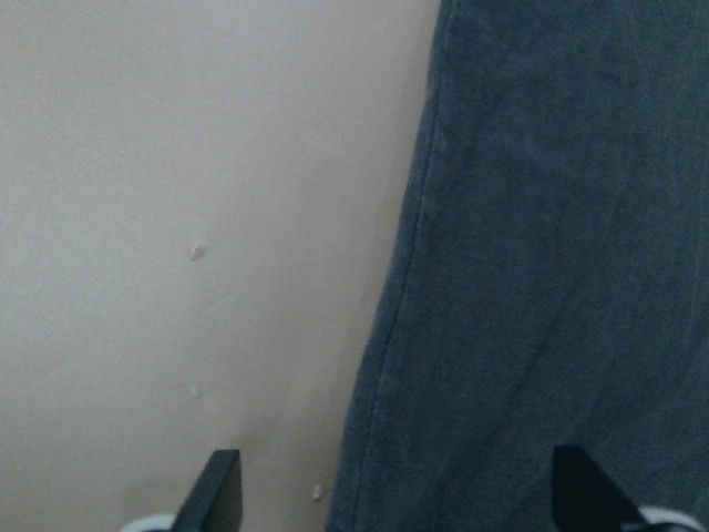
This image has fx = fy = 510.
camera range gap the point at (468, 106) over the point at (358, 403) (cm):
3.2
camera range gap the point at (528, 153) over the point at (189, 105) (cm):
3.5
camera range gap the point at (541, 365) over the point at (4, 163) (cm):
4.2
distance camera to the point at (165, 302) (cm):
15.6
